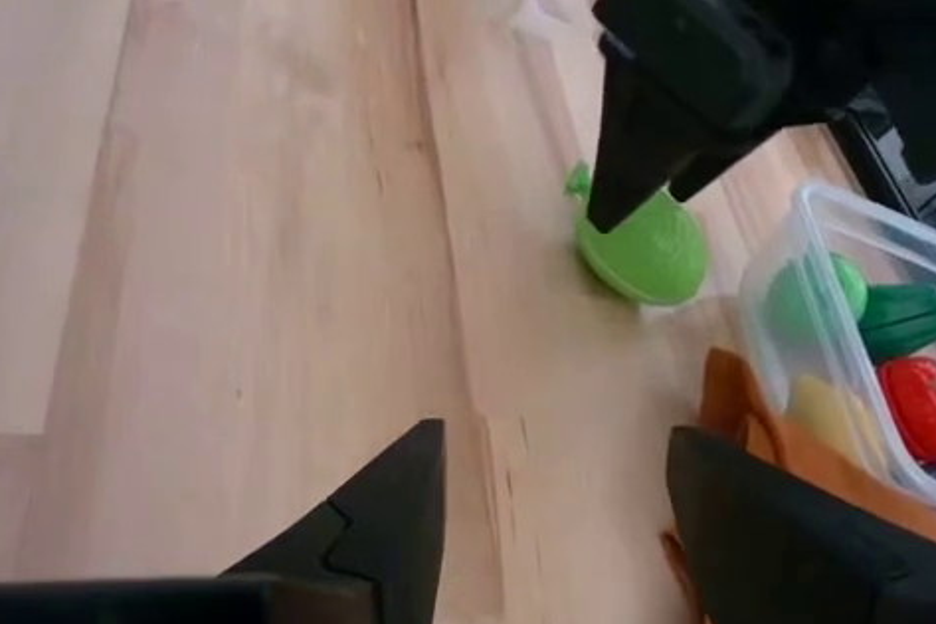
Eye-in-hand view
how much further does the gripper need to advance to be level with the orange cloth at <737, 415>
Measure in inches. 6.1 in.
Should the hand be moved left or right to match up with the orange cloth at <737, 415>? Right.
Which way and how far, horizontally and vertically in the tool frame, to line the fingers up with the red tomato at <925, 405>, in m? Right: 0.206 m; down: 0.085 m.
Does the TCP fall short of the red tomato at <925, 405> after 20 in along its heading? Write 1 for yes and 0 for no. 0
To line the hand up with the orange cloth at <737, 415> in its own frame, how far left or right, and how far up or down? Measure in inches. Right: 3.8 in; down: 2.8 in.
